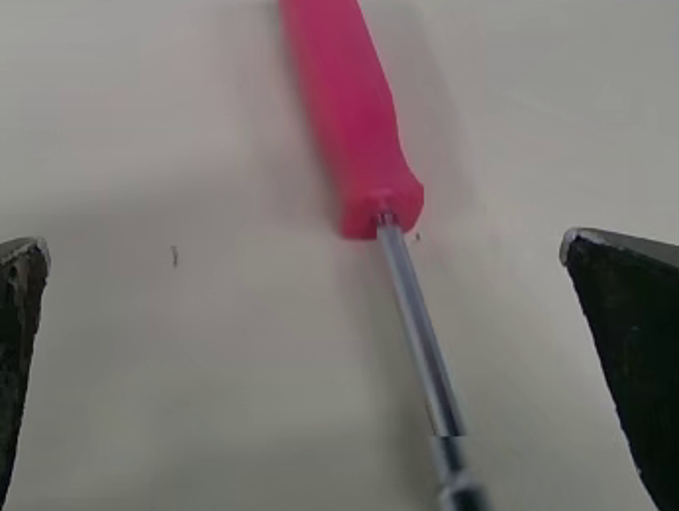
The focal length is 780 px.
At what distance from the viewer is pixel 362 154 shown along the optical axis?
168mm

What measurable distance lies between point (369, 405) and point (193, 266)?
46mm

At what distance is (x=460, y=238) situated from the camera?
0.560 feet

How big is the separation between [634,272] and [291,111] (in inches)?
4.56

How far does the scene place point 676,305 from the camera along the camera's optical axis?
84mm

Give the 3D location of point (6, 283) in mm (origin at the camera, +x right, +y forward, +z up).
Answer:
(-38, 84, -3)

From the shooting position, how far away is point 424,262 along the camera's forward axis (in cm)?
16.6

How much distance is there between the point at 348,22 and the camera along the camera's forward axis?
0.192 m

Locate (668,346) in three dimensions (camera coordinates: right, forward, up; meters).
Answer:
(0.034, 0.086, -0.009)

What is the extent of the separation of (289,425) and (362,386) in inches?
0.62

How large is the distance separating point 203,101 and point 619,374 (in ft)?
0.416

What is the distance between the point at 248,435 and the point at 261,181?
0.063 m

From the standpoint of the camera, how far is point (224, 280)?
15.7 cm

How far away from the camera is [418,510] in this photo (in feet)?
0.428

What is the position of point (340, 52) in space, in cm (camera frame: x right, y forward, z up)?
(0.0, 18.4, 4.9)

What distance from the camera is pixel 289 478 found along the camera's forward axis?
0.429 ft

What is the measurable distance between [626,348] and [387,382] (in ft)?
0.187

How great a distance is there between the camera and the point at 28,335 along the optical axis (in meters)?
0.093
